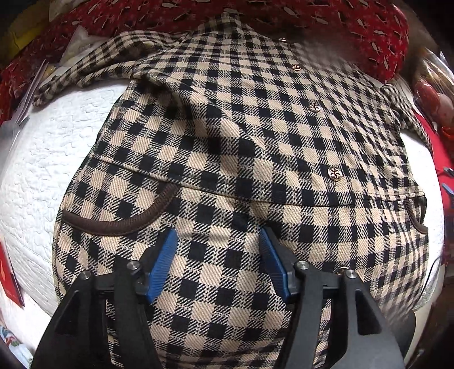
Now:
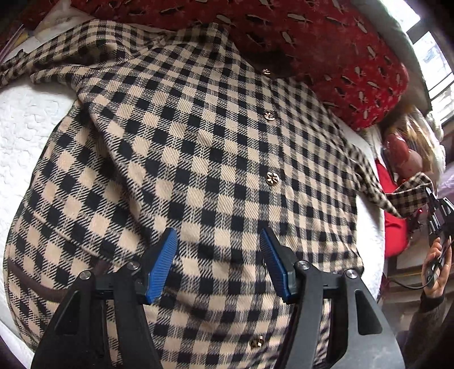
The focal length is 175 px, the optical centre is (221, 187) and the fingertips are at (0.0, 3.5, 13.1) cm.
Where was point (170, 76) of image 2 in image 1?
[205, 54]
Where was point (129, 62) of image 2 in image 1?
[168, 51]
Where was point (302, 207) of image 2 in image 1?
[350, 134]
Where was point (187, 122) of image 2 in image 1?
[230, 76]
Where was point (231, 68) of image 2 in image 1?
[253, 41]
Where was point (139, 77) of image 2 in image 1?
[181, 57]
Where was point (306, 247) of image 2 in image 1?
[366, 169]
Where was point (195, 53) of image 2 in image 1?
[218, 38]
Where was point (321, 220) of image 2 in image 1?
[373, 145]
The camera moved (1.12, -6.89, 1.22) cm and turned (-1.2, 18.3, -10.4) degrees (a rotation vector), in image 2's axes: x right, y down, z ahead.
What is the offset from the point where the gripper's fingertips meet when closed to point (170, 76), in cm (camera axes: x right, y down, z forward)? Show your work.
Same point in image 1: (205, 54)
Lens distortion: too large to triangulate
Estimated depth ≈ 16.5 cm
Right of the camera ≈ -5.8 cm
Down from the camera ≈ -12.7 cm
From the fingertips = (right, down, depth) − fingertips = (-5.8, -12.7, 16.5) − (0.0, 3.5, 13.1) = (-5.8, -16.2, 3.4) cm
If I closed now, would that point be between the fingertips? no
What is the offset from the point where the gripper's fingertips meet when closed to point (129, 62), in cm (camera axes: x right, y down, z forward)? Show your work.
Same point in image 1: (168, 51)
Lens distortion: too large to triangulate
Estimated depth ≈ 14.3 cm
Right of the camera ≈ -10.7 cm
Down from the camera ≈ -14.5 cm
From the fingertips = (right, down, depth) − fingertips = (-10.7, -14.5, 14.3) − (0.0, 3.5, 13.1) = (-10.7, -18.0, 1.2) cm
If I closed now, would that point be between the fingertips? no
